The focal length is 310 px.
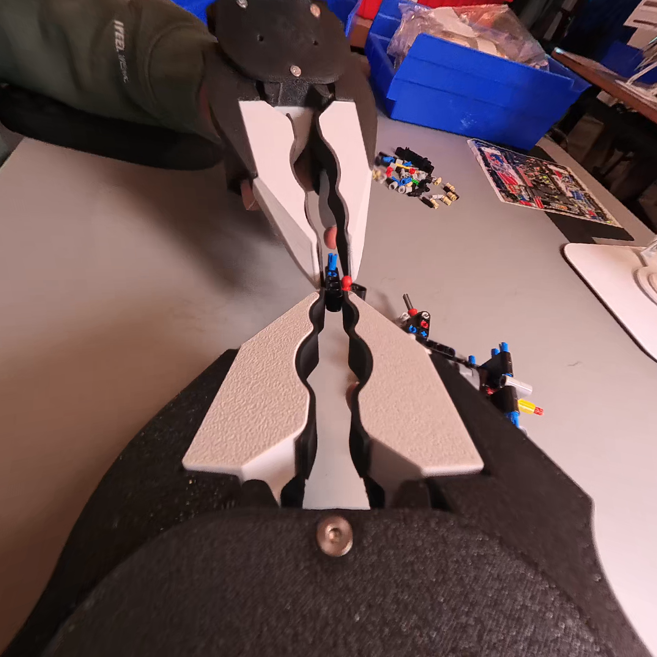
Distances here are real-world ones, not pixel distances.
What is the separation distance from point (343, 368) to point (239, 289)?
0.305ft

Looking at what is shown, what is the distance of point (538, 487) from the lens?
0.06 meters

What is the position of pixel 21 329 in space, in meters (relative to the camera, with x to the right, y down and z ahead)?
(-0.168, 0.000, 0.172)

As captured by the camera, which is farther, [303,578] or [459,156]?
[459,156]

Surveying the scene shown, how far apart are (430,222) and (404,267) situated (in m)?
0.09

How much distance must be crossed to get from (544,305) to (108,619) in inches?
13.47

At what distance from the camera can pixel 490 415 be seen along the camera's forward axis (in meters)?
0.07

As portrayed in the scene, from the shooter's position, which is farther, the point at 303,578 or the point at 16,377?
the point at 16,377

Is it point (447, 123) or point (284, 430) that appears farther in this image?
point (447, 123)

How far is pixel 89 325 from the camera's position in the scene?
181 millimetres

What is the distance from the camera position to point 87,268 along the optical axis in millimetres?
201

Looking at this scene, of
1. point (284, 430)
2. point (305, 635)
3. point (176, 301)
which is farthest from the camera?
point (176, 301)

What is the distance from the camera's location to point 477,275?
287 mm

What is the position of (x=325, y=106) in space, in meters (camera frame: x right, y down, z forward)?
(-0.001, -0.129, 0.174)

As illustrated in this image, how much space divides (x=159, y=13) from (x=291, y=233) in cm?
21.0

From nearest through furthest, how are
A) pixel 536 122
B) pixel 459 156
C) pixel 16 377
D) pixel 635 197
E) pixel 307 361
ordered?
pixel 307 361 → pixel 16 377 → pixel 459 156 → pixel 536 122 → pixel 635 197

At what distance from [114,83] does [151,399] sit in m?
0.25

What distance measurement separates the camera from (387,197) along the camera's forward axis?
33.0 centimetres

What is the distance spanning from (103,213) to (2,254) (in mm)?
64

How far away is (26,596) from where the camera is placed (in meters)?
0.12

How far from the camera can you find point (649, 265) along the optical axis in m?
0.36

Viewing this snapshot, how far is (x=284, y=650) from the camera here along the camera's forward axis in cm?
4.0

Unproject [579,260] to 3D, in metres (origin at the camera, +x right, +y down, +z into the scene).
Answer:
(0.286, -0.078, 0.338)
